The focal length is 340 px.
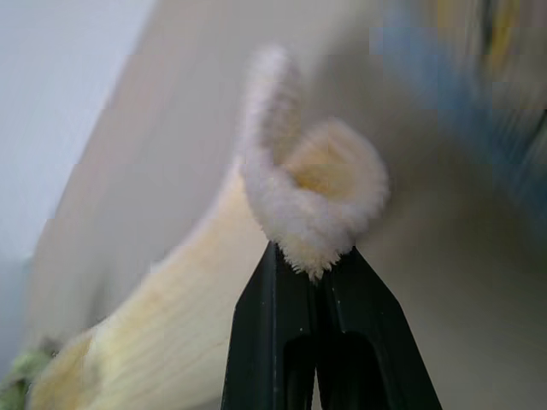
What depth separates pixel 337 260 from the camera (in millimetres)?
67

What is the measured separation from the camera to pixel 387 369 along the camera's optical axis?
2.20 inches

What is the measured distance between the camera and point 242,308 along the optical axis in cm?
6.4

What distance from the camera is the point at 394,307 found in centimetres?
6.4

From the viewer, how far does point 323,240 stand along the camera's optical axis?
68 millimetres

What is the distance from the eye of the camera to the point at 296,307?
2.42 inches

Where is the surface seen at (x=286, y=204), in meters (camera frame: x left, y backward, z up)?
(-0.004, -0.073, 0.000)

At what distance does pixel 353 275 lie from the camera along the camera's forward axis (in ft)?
0.217

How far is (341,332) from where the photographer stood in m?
0.059

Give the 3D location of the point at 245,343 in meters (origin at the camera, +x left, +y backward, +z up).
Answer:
(0.004, -0.059, -0.025)

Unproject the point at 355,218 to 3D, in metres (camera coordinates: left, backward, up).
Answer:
(-0.019, -0.075, -0.003)

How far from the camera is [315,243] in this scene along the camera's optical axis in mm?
68
